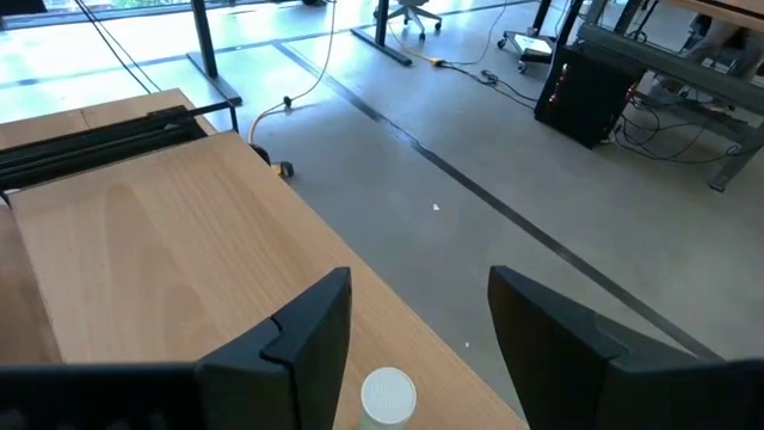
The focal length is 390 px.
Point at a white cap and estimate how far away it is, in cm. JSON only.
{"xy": [388, 389], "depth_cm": 18.1}
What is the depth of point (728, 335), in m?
1.533
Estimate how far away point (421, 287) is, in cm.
153.5
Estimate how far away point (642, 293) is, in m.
1.637
